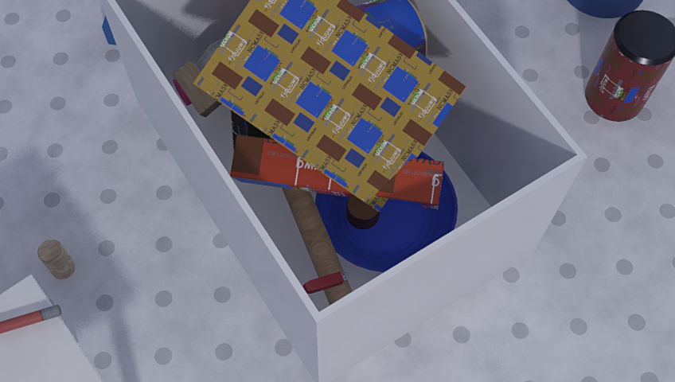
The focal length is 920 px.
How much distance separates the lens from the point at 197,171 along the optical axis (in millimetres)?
857

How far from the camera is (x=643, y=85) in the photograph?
939mm

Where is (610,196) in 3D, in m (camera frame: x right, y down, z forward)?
(0.290, 0.006, 0.973)

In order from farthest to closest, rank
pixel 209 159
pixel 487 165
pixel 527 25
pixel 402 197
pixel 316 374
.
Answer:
pixel 527 25 > pixel 487 165 > pixel 316 374 > pixel 402 197 > pixel 209 159

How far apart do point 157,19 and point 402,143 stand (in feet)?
0.96

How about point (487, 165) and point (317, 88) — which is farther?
point (487, 165)

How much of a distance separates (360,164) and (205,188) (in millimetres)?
164

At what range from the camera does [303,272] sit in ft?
3.05

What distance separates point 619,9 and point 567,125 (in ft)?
0.52

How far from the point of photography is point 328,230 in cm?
92.4

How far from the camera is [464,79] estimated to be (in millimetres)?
863

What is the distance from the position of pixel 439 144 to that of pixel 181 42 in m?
0.30

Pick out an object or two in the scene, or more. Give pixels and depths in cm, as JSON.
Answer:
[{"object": "block", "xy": [194, 92], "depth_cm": 89.5}, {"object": "book", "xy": [331, 88], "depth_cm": 78.5}, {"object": "can", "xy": [630, 65], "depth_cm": 91.4}, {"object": "cylinder", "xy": [56, 259], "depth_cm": 88.4}]

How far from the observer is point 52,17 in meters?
1.06

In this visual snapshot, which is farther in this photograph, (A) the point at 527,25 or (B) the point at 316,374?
(A) the point at 527,25

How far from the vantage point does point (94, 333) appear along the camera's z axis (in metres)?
0.91

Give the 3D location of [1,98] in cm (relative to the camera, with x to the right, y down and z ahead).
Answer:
(-37.3, -10.3, 101.7)

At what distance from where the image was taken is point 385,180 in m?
0.80
